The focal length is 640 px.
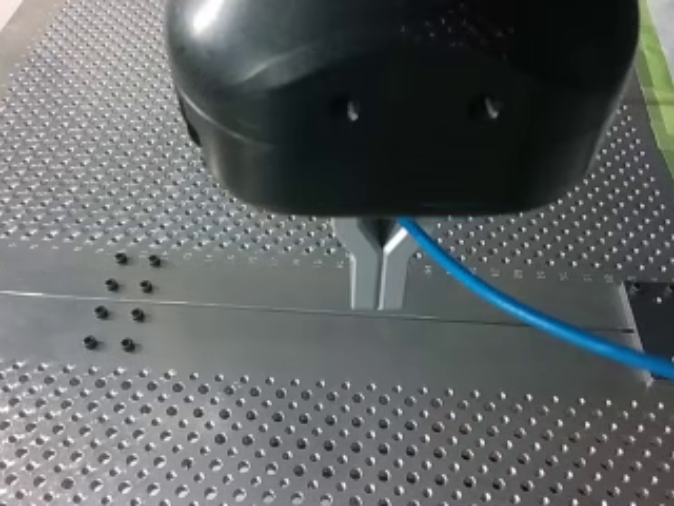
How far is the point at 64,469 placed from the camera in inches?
17.59

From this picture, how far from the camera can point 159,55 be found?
79.2 cm

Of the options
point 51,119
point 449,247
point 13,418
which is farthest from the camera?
point 51,119

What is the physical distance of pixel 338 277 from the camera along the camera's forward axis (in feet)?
1.861

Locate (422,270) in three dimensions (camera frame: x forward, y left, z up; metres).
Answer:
(0.576, -0.077, -0.016)

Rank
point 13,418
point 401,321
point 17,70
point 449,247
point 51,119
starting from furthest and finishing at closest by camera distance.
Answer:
1. point 17,70
2. point 51,119
3. point 449,247
4. point 401,321
5. point 13,418

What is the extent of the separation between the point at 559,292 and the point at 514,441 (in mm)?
154

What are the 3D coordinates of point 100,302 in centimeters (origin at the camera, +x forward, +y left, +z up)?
(54.2, 20.2, -4.2)

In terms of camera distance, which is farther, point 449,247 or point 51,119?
point 51,119

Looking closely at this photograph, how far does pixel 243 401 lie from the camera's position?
484 millimetres

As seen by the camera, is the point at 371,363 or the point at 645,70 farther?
the point at 645,70

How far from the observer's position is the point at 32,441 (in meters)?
0.459

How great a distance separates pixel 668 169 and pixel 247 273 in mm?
448

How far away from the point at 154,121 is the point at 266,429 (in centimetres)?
39.3

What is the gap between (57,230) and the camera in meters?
0.596

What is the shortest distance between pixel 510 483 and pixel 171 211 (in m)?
0.385

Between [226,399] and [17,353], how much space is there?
17.5 centimetres

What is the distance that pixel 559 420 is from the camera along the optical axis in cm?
48.1

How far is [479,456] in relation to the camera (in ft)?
1.511

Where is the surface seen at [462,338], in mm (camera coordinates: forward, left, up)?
(528, -103, -71)

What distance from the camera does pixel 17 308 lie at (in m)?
0.535

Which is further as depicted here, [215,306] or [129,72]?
[129,72]

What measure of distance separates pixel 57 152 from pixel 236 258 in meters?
0.246
